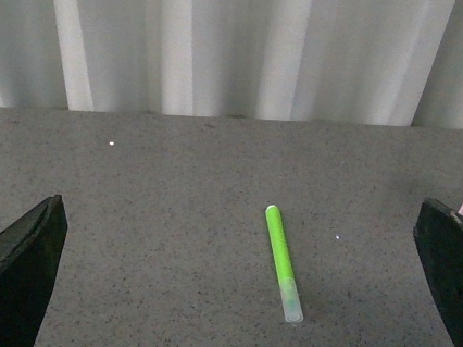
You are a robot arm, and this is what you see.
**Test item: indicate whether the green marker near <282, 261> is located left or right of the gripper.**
The answer is right.

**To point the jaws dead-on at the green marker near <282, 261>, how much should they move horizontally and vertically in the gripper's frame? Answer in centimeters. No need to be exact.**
Move 7 centimeters right and 25 centimeters down.

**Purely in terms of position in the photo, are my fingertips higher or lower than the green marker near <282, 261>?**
The fingertips are higher in the photo.

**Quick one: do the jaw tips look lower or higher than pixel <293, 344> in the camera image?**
The jaw tips are higher in the camera image.

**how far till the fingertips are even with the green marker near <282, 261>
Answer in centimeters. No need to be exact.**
21 centimeters forward.

